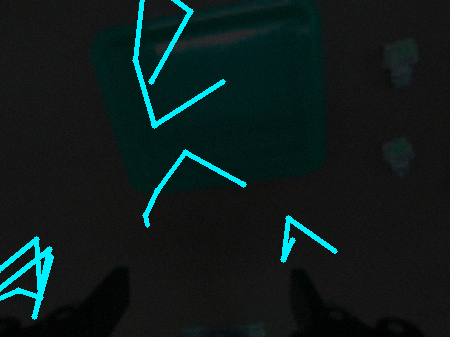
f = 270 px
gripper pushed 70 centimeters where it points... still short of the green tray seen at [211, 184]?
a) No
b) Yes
a
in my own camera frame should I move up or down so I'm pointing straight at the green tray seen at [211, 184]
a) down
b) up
b
